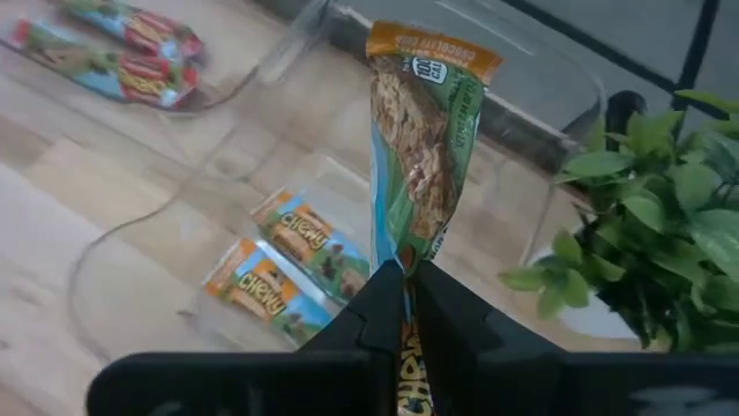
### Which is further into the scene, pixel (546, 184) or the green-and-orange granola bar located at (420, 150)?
pixel (546, 184)

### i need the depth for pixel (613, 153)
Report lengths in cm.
~19.2 cm

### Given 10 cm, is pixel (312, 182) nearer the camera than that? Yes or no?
no

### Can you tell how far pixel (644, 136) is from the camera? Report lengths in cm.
~18.2 cm

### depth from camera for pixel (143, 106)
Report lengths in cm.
~28.5 cm

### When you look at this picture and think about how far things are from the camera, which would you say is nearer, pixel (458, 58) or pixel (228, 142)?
pixel (458, 58)

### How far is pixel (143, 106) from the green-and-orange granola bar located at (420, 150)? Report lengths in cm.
~26.5 cm

